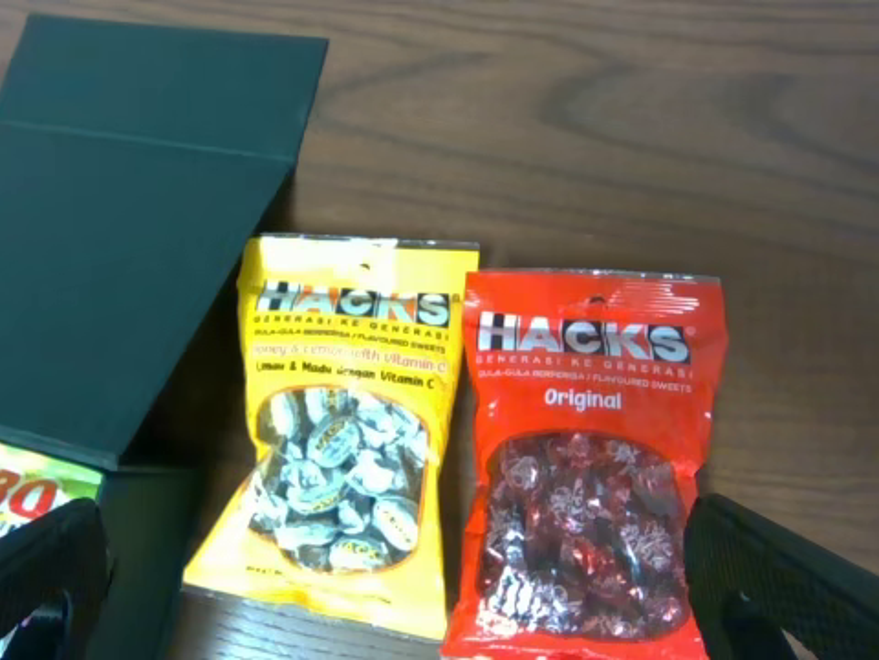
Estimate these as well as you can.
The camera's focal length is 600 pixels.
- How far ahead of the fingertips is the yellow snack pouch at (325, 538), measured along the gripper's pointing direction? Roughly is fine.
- Roughly 5 inches.
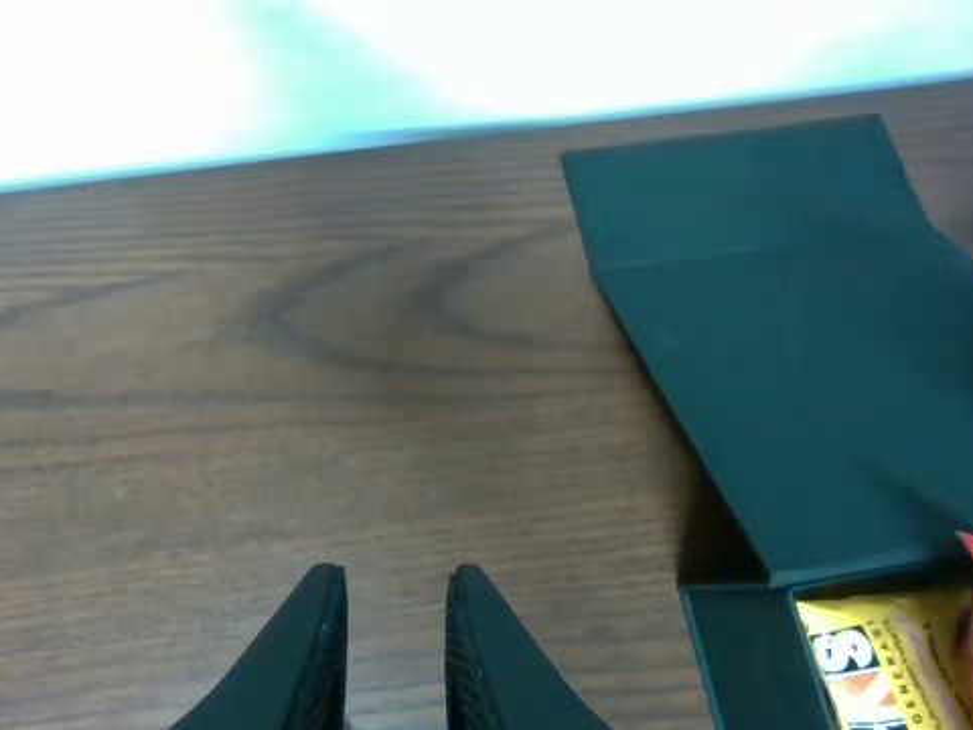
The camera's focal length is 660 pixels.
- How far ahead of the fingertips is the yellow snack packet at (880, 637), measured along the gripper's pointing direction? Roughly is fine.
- Roughly 4 inches.
